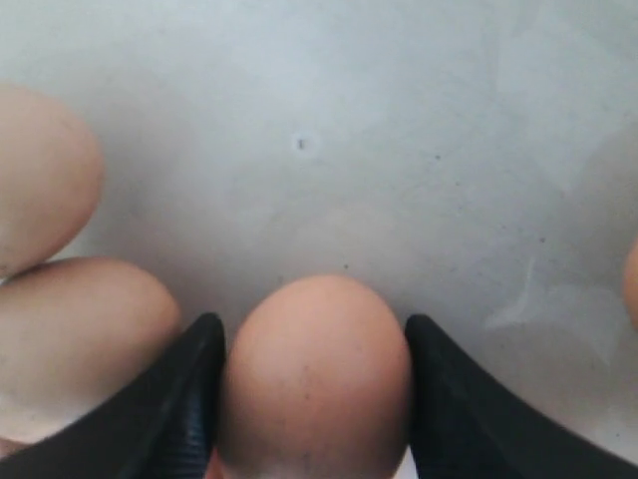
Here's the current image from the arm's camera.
1. How far does the camera sit from point x=33, y=73? Roughly is fine.
~0.13 m.
2. Identify whichever of point x=242, y=117 and point x=39, y=194 lies farther from the camera.
Point x=242, y=117.
3. Let me know the depth of point x=109, y=435. Roughly is fine.
~0.07 m.
4. From this vantage point, how far off is point x=392, y=81? Roughly is fine.
~0.11 m.
5. Taking 0.059 m as the threshold, is point x=511, y=282 beyond it from the camera? Return a boolean.
True
6. the depth at point x=140, y=274? Roughly is fine.
~0.12 m.
